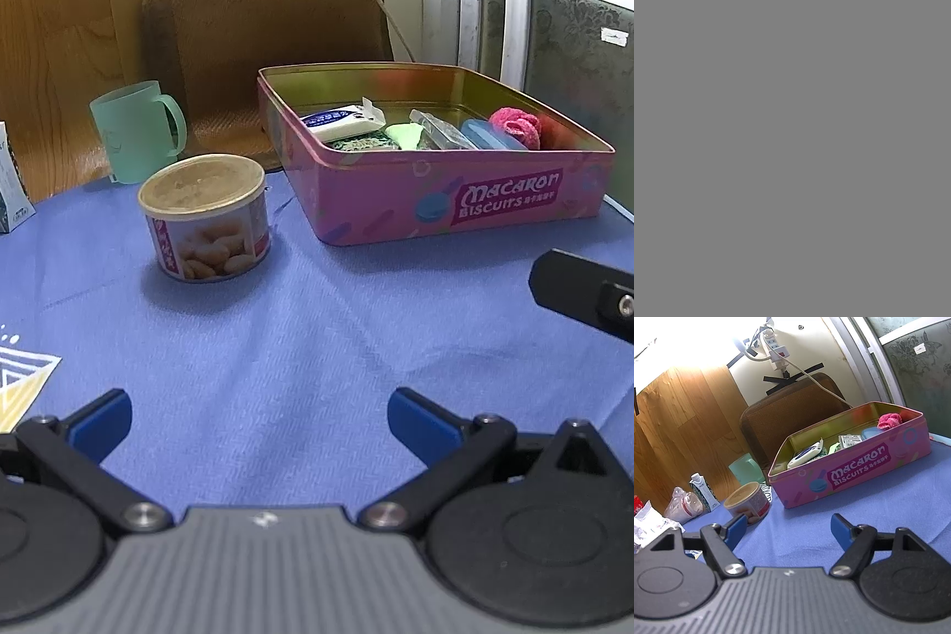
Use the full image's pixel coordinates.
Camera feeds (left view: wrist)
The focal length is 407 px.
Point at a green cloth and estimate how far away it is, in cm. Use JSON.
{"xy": [404, 133], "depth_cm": 34.6}
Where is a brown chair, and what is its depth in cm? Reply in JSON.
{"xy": [267, 45], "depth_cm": 44.3}
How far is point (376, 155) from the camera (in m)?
0.228
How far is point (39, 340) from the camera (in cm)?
22.7
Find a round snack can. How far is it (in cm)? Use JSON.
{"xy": [209, 215], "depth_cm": 22.4}
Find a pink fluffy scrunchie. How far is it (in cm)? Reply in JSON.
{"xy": [516, 125], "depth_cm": 33.9}
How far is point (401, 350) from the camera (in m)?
0.202
